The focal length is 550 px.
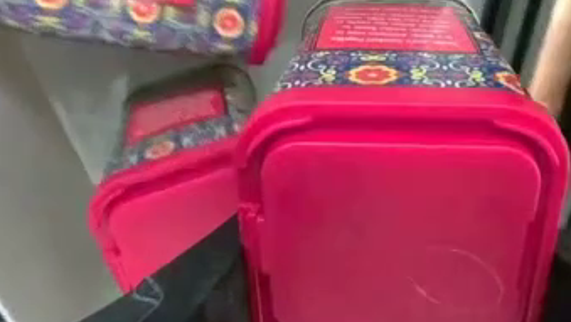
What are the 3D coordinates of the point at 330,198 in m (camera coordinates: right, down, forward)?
(0.006, 0.005, 0.076)

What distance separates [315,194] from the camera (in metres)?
0.076

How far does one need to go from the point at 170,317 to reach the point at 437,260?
37 mm

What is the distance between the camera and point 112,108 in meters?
0.212

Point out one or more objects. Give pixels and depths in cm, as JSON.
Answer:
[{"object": "red-lidded tin", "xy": [400, 250], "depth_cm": 7.9}]

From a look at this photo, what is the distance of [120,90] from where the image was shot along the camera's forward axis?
209 mm

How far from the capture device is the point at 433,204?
0.074 metres

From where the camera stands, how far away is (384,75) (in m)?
0.084

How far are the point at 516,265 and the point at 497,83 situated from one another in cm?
2.7

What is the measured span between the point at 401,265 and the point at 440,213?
0.034 feet

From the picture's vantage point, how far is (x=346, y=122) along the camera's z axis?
74mm

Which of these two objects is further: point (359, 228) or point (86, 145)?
point (86, 145)

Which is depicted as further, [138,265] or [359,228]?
[138,265]

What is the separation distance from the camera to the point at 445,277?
79 mm

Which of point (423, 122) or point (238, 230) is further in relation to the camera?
point (238, 230)

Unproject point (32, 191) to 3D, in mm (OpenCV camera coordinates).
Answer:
(-85, 10, 196)

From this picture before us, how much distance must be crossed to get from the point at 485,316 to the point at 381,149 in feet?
0.106

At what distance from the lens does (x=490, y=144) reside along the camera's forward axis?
0.070m
